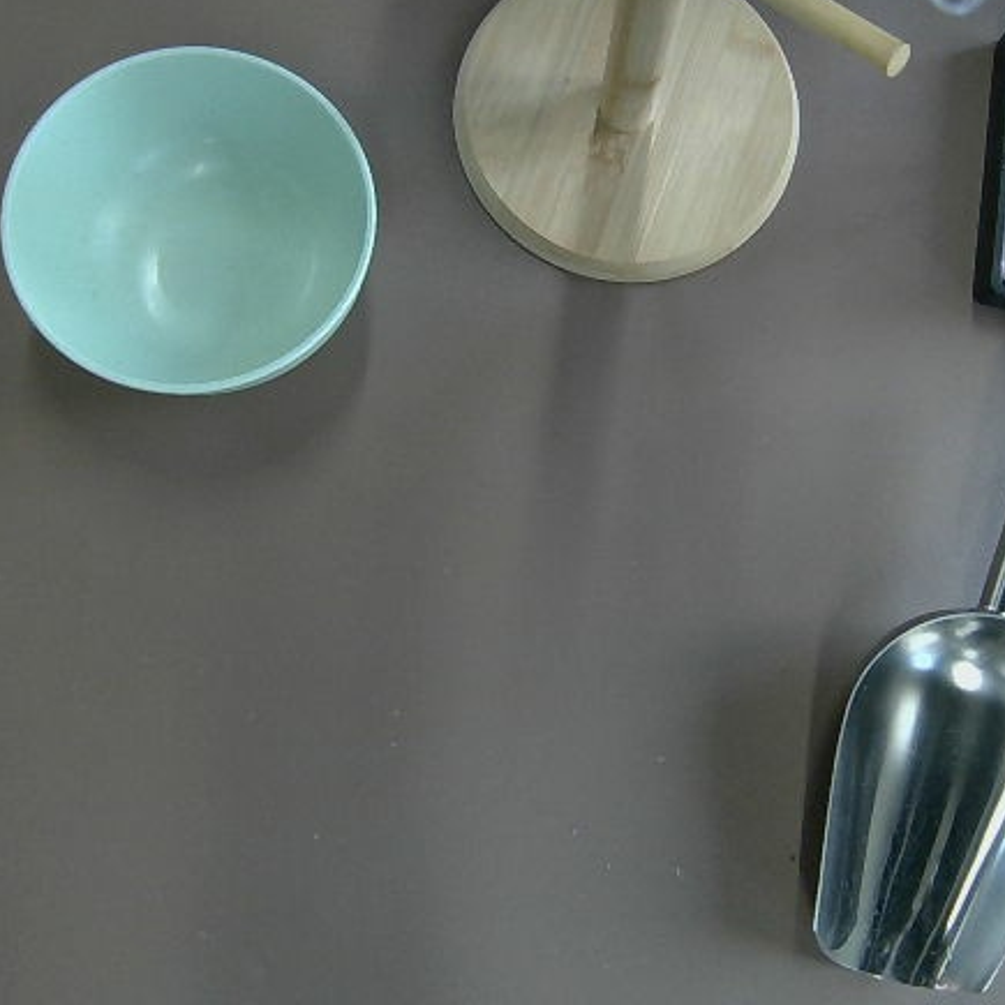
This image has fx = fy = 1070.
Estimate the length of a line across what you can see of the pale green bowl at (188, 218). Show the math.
Physical span ≈ 13.5 cm
Edges: (1, 220), (377, 220)
Apparent span = 377 - 1 = 376 px
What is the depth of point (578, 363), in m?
0.45
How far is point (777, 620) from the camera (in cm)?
43.4
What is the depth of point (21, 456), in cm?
42.6
